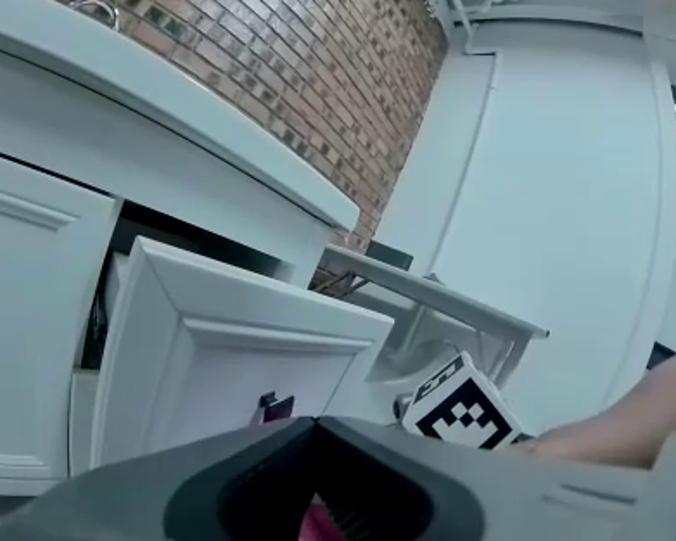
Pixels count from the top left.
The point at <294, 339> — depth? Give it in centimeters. 19.8 cm
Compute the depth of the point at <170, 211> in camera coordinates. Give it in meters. 0.277 m
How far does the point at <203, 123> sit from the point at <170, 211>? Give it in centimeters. 11.3 cm
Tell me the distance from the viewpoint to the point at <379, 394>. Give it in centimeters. 68.8 cm
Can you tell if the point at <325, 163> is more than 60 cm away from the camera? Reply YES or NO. YES
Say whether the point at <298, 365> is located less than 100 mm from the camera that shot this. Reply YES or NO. NO
